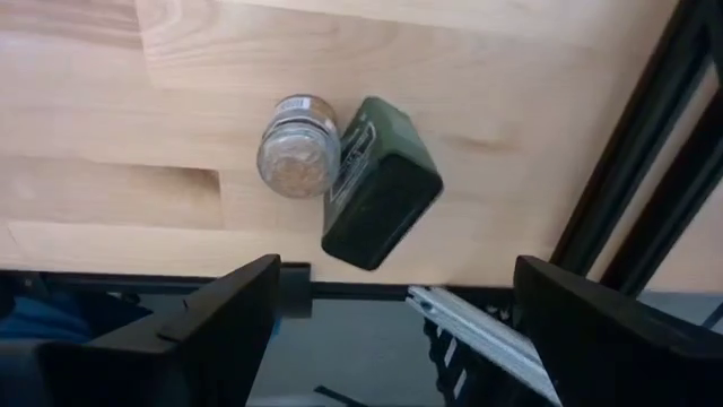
State the gripper-frame displacement from the fingertips to the tan-lidded jar.
(A) left 3.9 cm, down 2.1 cm, forward 6.7 cm
(B) right 3.9 cm, down 2.1 cm, forward 6.7 cm
(C) left 3.9 cm, up 2.1 cm, forward 6.7 cm
(D) right 3.9 cm, up 2.1 cm, forward 6.7 cm
=> C
